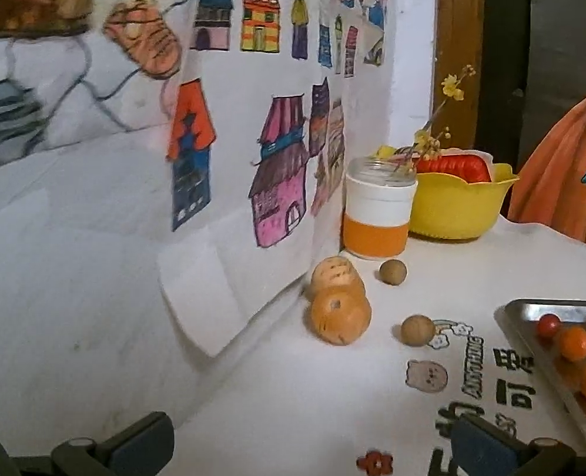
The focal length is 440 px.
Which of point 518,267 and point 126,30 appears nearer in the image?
point 126,30

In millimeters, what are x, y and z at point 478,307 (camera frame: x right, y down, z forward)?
(187, 65, 409)

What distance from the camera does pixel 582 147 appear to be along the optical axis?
30.88 inches

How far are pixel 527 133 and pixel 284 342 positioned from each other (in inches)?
30.34

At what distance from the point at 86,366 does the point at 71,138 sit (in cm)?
10.2

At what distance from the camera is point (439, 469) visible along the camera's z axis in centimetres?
21.6

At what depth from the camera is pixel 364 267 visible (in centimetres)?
48.6

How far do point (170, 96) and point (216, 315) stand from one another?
5.09 inches

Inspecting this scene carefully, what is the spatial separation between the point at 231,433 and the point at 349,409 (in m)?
0.080

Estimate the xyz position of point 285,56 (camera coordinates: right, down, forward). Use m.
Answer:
(-0.006, -0.130, 0.292)

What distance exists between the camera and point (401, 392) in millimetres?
284

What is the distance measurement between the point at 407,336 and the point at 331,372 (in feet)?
0.244

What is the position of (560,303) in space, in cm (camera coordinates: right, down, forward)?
(27.8, 5.9, 38.9)

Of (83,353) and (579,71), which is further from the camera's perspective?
(579,71)

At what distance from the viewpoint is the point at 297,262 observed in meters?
0.366

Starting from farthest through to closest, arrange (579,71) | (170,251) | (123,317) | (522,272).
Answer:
(579,71) > (522,272) > (170,251) > (123,317)

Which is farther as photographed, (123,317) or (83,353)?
(123,317)

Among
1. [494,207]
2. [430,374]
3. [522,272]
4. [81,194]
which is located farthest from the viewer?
[494,207]

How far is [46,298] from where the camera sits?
157 millimetres

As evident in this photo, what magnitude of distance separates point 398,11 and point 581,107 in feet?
1.493

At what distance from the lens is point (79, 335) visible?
176 millimetres

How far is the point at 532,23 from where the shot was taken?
74.1 centimetres

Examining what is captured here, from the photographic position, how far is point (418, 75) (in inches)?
27.01
